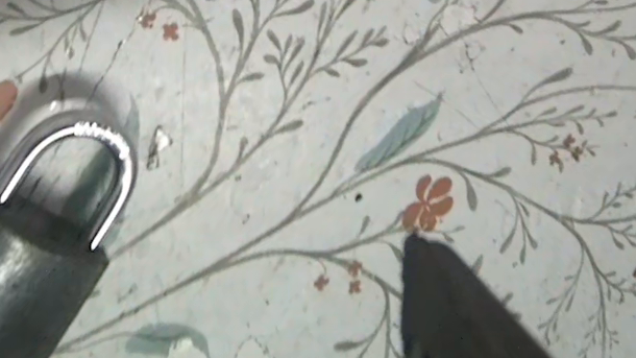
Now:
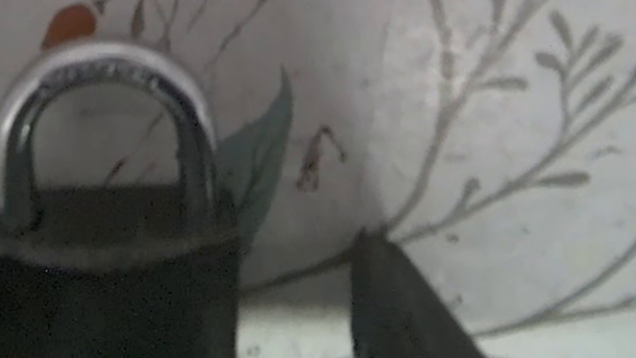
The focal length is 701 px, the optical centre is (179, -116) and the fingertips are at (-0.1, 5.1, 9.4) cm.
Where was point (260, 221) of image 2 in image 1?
[128, 196]
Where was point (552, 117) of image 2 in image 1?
[278, 91]
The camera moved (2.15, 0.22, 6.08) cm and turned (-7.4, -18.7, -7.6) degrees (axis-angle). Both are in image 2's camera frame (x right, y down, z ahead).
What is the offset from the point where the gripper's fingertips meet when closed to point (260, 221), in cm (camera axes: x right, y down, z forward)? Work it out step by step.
In image 1: (128, 196)
Lens distortion: small, but non-square pixels can throw off triangulation
Depth ≈ 9.4 cm
Right of the camera ≈ 1.1 cm
Down from the camera ≈ 4.2 cm
From the fingertips = (right, down, depth) − fingertips = (1.1, 4.2, 9.4) − (-0.1, 5.1, 9.4) = (1.2, -0.9, 0.0) cm
Would the fingertips close on that exact spot? yes
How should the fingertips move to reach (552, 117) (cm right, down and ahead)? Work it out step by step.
In image 1: (278, 91)
Lens distortion: small, but non-square pixels can throw off triangulation
Depth ≈ 8.9 cm
Right of the camera ≈ 4.8 cm
Down from the camera ≈ 2.8 cm
From the fingertips = (right, down, depth) − fingertips = (4.8, 2.8, 8.9) − (-0.1, 5.1, 9.4) = (4.9, -2.3, -0.5) cm
Would the fingertips close on that exact spot? no
